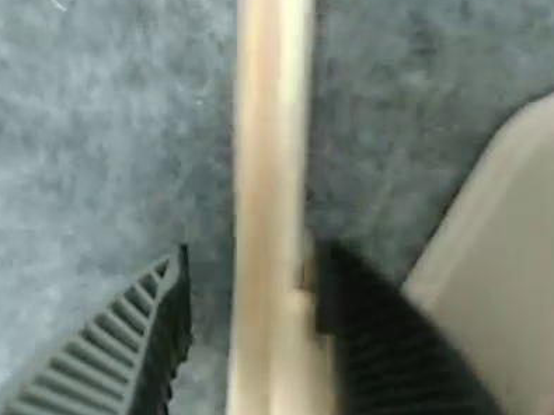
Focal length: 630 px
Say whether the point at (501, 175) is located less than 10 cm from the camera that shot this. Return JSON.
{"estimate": false}
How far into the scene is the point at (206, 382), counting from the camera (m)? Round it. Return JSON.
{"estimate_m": 0.13}
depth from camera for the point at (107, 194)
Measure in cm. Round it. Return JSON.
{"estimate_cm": 12}
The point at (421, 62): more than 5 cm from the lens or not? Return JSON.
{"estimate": true}
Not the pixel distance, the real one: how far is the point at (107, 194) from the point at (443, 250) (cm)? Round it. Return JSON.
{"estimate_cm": 7}
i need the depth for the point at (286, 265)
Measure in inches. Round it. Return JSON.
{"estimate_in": 5}
